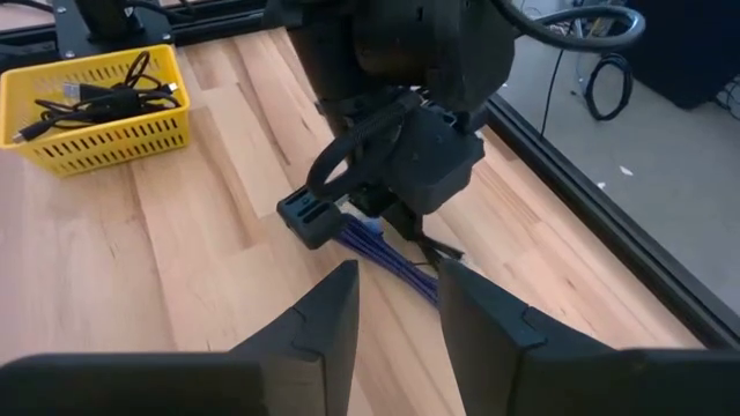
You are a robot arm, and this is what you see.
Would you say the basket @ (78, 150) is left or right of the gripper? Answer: left
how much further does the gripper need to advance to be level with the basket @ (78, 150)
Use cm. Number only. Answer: 24.2
